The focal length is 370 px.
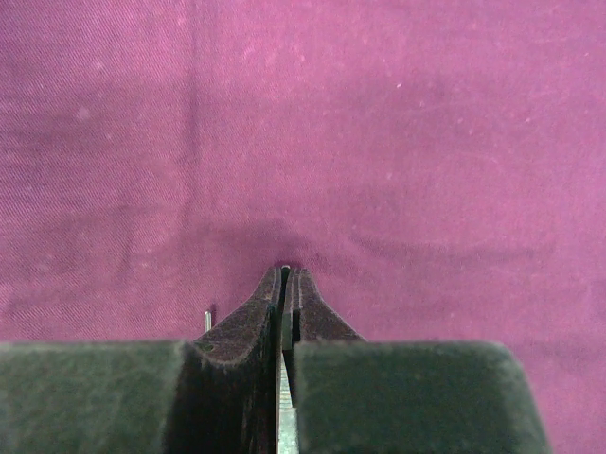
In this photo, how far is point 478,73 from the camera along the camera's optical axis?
0.496 ft

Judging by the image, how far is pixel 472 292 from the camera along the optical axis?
177 mm

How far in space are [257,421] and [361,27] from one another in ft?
0.434

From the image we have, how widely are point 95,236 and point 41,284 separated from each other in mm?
25

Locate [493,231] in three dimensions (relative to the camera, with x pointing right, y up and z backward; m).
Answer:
(0.088, -0.001, -0.172)

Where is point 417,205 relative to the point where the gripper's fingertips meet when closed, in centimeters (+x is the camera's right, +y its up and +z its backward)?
(5.5, 2.8, -1.0)

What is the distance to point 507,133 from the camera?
0.528 feet

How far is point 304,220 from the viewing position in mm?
149

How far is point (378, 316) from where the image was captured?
168mm

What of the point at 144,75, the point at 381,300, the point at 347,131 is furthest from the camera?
the point at 381,300

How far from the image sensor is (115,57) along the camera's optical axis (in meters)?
0.119

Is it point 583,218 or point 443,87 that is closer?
point 443,87

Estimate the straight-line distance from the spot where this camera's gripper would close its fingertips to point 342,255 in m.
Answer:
0.025

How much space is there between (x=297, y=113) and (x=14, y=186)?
0.099 m

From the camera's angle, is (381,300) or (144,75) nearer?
(144,75)

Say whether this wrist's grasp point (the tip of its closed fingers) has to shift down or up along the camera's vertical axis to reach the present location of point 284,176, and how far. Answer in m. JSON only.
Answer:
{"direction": "up", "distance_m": 0.038}

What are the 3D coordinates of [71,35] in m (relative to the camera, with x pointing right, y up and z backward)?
(-0.073, 0.060, -0.115)

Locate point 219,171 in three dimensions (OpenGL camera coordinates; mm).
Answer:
(-31, 21, -136)

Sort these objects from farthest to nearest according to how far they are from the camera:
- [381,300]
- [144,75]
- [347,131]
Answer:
[381,300] > [347,131] > [144,75]

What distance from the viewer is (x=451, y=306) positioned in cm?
17.6

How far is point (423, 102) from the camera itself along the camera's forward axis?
0.149 m

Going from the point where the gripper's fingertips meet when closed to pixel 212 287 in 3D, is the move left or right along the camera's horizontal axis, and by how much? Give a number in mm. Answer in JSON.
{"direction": "left", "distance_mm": 29}

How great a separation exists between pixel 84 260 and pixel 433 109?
0.145 meters

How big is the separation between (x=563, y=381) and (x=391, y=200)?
0.512 feet

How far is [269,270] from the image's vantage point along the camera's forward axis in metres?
0.139

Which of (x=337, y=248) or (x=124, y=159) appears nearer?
(x=124, y=159)

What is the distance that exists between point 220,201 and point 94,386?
0.362 ft
